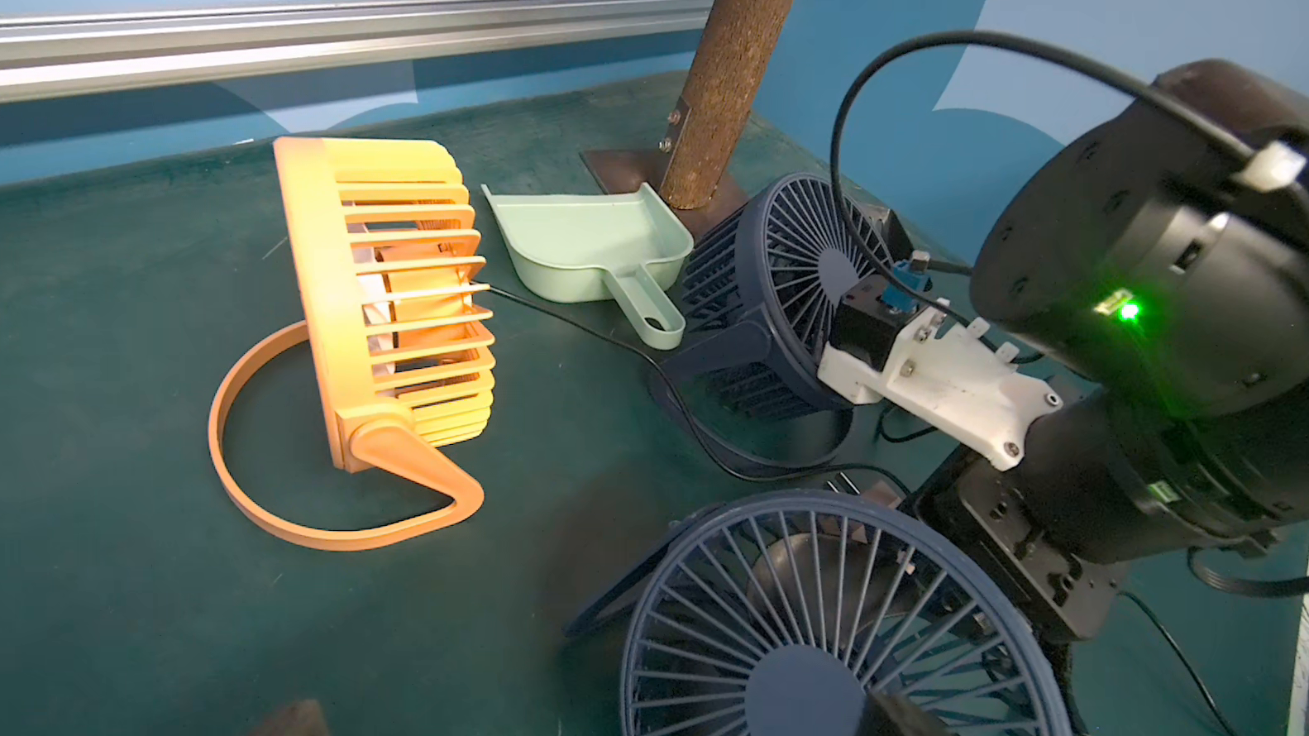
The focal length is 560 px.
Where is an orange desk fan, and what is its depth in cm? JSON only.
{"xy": [384, 239], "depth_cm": 19.1}
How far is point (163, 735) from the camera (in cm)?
19.5
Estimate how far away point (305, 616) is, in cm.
22.6
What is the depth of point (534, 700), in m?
0.228
